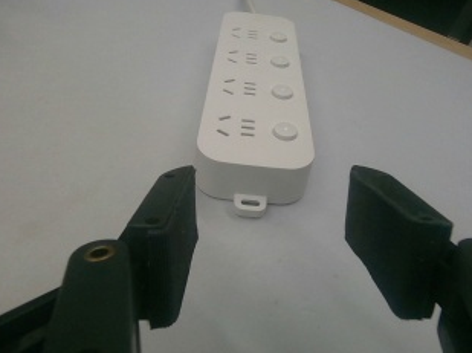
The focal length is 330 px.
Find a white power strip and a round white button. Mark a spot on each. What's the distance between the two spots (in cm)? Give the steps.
White power strip: at (255, 153), depth ≈ 17.9 cm
Round white button: at (284, 130), depth ≈ 19.1 cm
Gap across the image ≈ 2.2 cm
Depth gap = 19.1 - 17.9 = 1.2 cm
Distance = sqrt(gap across the image^2 + depth gap^2) = sqrt(2.2^2 + 1.2^2) = 2.5 cm
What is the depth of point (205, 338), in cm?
14.4
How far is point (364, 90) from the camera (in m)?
0.300
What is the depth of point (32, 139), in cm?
21.3
